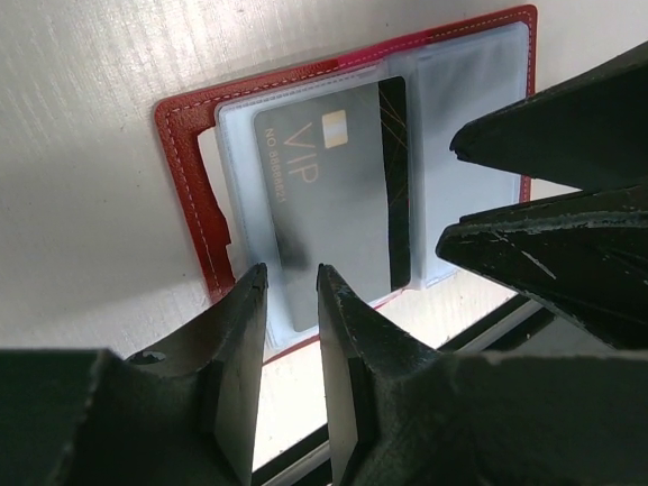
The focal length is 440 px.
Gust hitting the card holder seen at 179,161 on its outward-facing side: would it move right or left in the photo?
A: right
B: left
A
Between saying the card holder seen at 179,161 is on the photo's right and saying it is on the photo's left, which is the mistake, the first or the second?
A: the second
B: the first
B
